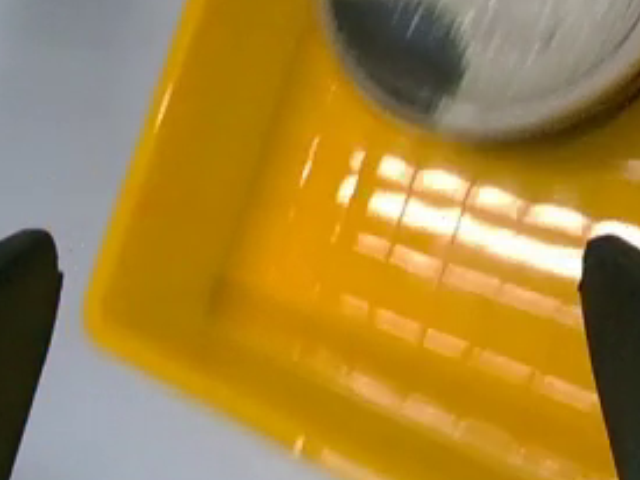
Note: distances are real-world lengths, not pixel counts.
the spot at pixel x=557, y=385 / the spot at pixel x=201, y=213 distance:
17 cm
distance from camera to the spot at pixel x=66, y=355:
47 cm
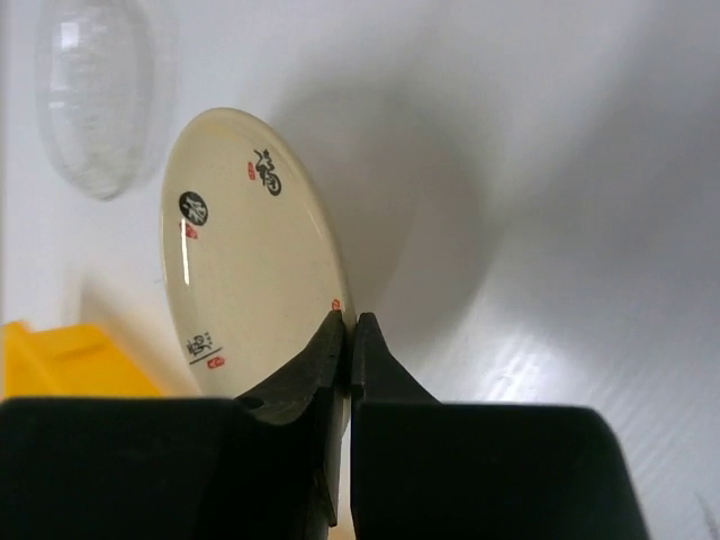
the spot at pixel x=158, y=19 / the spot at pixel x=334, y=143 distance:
17 cm
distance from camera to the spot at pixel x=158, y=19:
29 cm
